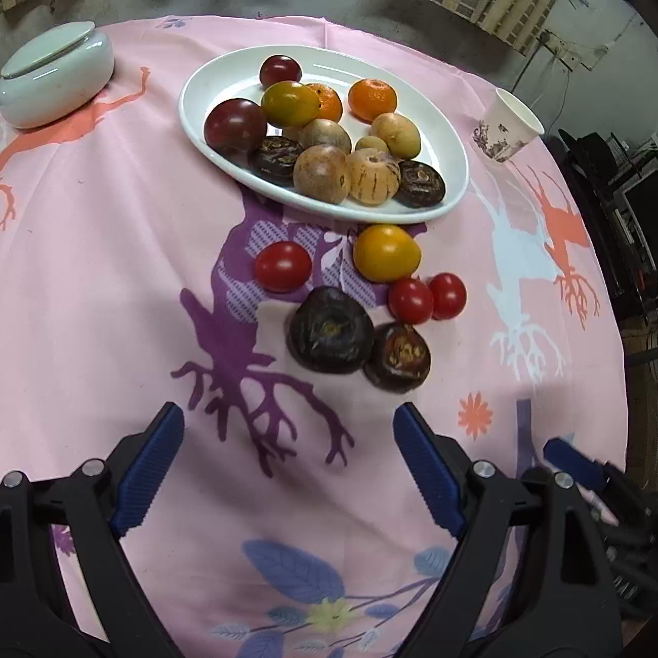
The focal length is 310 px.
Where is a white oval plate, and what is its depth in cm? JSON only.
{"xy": [232, 74], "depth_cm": 22.5}
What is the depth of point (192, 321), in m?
0.168
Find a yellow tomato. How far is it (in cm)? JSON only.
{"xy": [387, 254], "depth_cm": 17.3}
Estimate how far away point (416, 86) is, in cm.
28.9
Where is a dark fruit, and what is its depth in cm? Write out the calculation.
Pixel: (331, 332)
Endpoints: (296, 310), (367, 358)
Apparent span = √((367 - 296)² + (358 - 310)²) = 86 px
Real span ≈ 4.6 cm
Depth = focal length × real span / apparent span = 310 × 4.6 / 86 = 16.6 cm
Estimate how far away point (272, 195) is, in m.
0.176
